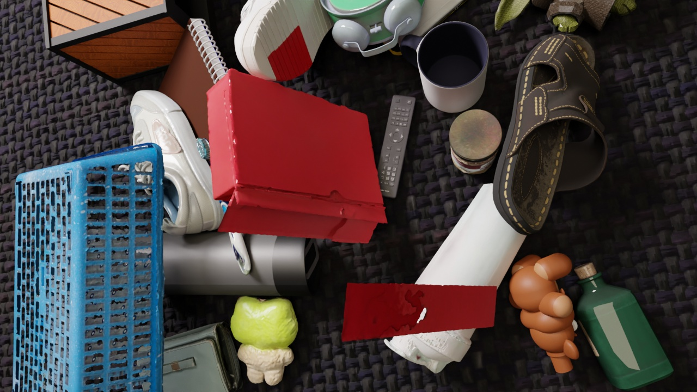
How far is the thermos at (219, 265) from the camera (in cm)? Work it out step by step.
Edges: (162, 262), (316, 265)
Physical size across the line of sight: about 20.0 cm
Apparent size = sqrt((316 - 162)^2 + (265 - 262)^2) = 154 px
Focal length: about 500 px
Distance = focal length * physical size / apparent size = 500 * 20.0 / 154 = 64.9 cm
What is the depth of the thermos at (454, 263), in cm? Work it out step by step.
Edges: (492, 183), (399, 355)
Physical size across the line of sight: about 22.7 cm
Apparent size = sqrt((492 - 399)^2 + (355 - 183)^2) = 196 px
Distance = focal length * physical size / apparent size = 500 * 22.7 / 196 = 57.9 cm
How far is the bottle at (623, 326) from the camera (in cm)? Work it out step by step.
Edges: (581, 264), (646, 385)
Physical size across the line of sight: about 15.1 cm
Apparent size = sqrt((646 - 581)^2 + (385 - 264)^2) = 137 px
Distance = focal length * physical size / apparent size = 500 * 15.1 / 137 = 55.1 cm
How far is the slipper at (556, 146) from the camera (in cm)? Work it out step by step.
Edges: (573, 34), (527, 234)
Physical size across the line of sight: about 22.0 cm
Apparent size = sqrt((573 - 527)^2 + (234 - 34)^2) = 205 px
Distance = focal length * physical size / apparent size = 500 * 22.0 / 205 = 53.7 cm
